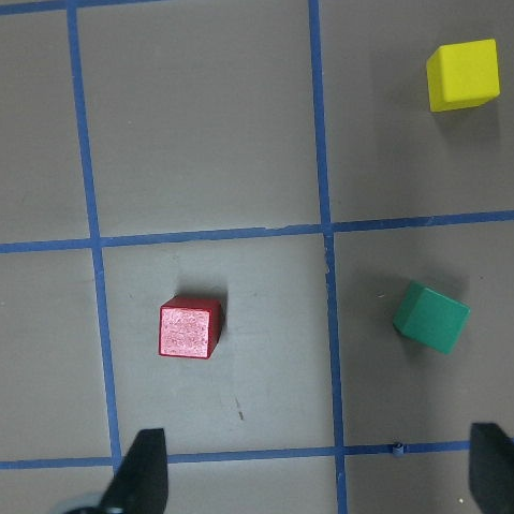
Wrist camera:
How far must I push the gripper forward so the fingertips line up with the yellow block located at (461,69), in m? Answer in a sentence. The approach depth from the fingertips to the yellow block located at (461,69) is about 0.31 m.
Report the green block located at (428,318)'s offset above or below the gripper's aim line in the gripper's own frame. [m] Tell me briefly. Go 0.03 m down.
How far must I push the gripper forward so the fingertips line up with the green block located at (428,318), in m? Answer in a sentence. The approach depth from the fingertips to the green block located at (428,318) is about 0.31 m.
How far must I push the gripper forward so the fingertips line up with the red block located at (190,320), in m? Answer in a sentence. The approach depth from the fingertips to the red block located at (190,320) is about 0.31 m.
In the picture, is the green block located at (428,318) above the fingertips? Yes.
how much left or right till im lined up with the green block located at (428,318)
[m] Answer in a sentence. Laterally, the green block located at (428,318) lies away from the gripper tips by 0.13 m to the right.
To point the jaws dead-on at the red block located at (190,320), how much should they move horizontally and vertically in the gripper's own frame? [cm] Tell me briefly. It's 10 cm to the left and 4 cm down.
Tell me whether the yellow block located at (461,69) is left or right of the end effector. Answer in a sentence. The yellow block located at (461,69) lies to the gripper's right.
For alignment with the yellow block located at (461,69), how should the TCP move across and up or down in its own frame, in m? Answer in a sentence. It's 0.15 m to the right and 0.19 m up in the gripper's frame.
